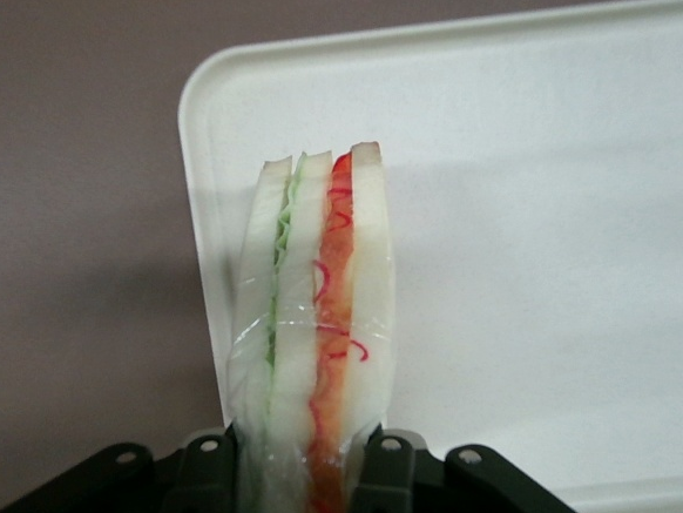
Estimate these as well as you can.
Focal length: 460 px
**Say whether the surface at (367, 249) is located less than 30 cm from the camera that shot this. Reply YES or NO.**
YES

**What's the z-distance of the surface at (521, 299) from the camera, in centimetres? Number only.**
23.6

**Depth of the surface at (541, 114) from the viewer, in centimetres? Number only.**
22.6

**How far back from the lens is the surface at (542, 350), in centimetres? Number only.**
23.9

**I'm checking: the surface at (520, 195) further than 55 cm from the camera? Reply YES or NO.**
NO

